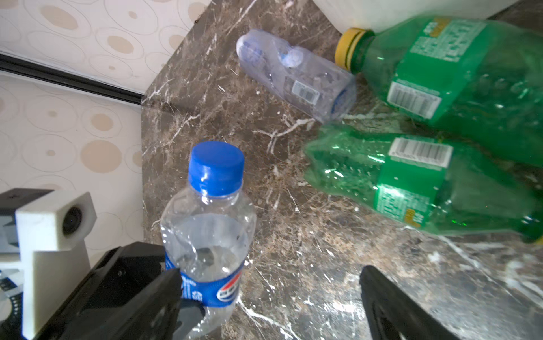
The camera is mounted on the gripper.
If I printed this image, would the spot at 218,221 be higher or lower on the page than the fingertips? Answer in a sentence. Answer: In the image, the spot at 218,221 appears higher than the fingertips.
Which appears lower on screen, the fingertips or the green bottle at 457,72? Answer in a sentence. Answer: The fingertips are lower in the image.
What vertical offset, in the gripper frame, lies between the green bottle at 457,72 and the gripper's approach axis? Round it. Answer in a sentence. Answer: To bring the jaws onto the green bottle at 457,72 vertically in the wrist view, the gripper should travel 0.08 m up.
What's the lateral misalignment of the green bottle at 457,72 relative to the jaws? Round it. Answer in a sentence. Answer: For the fingers to line up with the green bottle at 457,72, the hand should shift 0.11 m right.
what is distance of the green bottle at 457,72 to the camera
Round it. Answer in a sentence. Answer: From the viewpoint of this photo, the green bottle at 457,72 is 0.11 m away.
